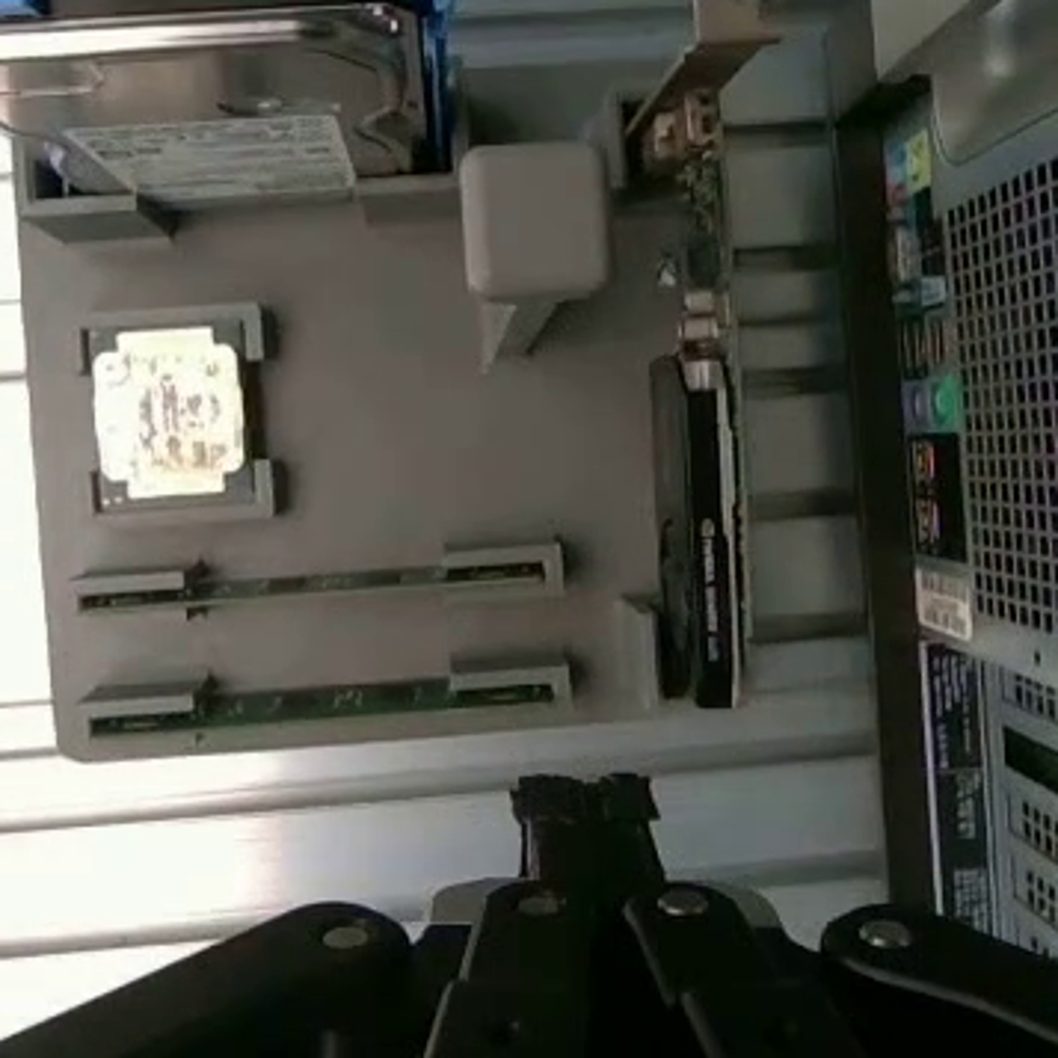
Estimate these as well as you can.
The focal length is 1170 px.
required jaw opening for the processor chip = 4.5 centimetres
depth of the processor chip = 34.6 centimetres
